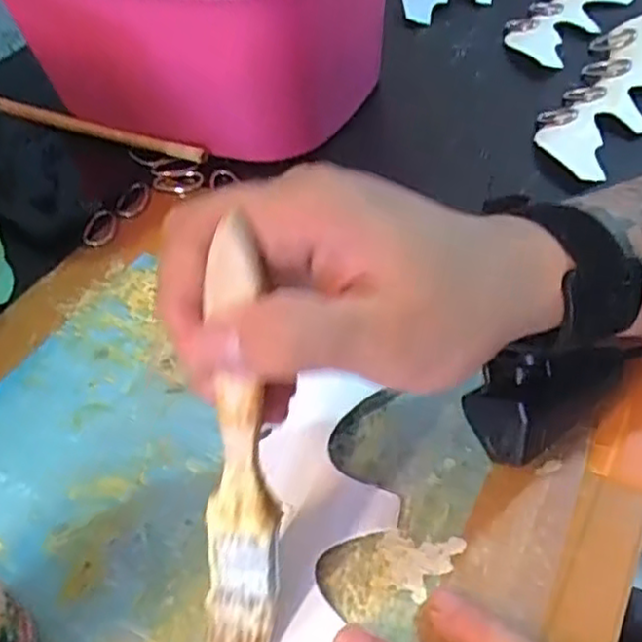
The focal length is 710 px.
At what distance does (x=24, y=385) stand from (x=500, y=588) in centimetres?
25.2

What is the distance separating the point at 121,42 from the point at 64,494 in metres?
0.268

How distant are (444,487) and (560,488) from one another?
48 millimetres

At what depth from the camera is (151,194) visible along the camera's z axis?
18.76 inches

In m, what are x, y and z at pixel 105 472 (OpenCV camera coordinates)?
(-0.098, 0.069, 0.327)

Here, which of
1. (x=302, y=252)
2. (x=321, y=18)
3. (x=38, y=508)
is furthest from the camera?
(x=321, y=18)

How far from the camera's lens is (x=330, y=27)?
418 millimetres

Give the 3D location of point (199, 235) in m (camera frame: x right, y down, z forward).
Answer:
(-0.036, -0.025, 0.210)

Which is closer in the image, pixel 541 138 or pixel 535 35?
pixel 541 138

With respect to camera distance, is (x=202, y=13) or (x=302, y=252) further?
(x=202, y=13)

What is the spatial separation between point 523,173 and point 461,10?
0.240 meters

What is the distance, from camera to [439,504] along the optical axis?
297mm

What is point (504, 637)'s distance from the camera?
0.799 ft

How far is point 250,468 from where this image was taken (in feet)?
0.768

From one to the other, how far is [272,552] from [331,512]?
0.051 metres

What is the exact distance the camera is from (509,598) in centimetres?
26.8

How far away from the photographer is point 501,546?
28.1cm

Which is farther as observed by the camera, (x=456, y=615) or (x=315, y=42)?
(x=315, y=42)

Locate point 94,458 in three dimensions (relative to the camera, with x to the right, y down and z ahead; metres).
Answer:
(-0.105, 0.064, 0.333)

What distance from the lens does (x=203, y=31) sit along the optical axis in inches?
15.54

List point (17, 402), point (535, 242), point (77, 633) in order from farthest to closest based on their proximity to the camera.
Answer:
1. point (17, 402)
2. point (77, 633)
3. point (535, 242)

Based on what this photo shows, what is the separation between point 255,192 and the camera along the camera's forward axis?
0.678 ft

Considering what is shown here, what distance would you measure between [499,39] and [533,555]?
45.2 centimetres
